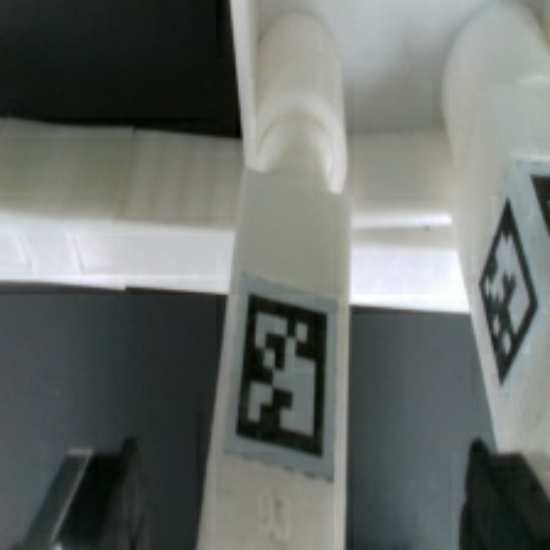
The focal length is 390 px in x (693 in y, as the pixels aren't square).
In this picture, how far from the camera is the tag at column 290, row 369? Measure in centimeters. Return JSON.
Answer:
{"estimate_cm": 9.4}
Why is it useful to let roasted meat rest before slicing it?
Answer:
Resting helps the meat keep more of its juices when it is cut.
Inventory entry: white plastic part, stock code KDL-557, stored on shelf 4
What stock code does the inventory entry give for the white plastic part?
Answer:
KDL-557
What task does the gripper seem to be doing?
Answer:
Reaching for a white part
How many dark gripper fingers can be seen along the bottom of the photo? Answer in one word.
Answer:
Two
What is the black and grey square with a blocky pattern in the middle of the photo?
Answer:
A fiducial marker
